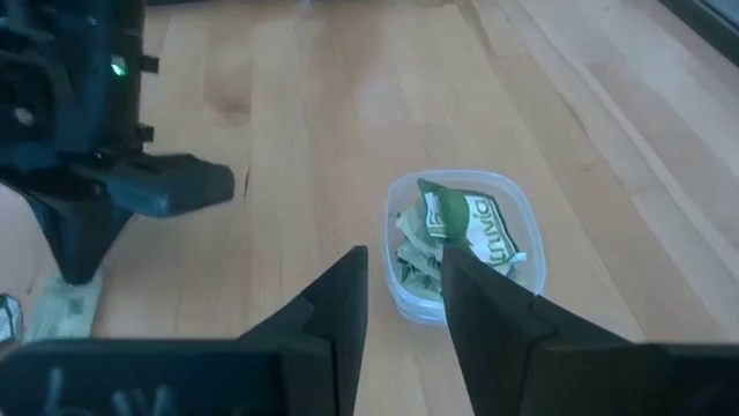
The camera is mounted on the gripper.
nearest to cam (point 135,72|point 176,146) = point 135,72
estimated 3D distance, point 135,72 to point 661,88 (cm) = 43
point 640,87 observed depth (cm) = 35
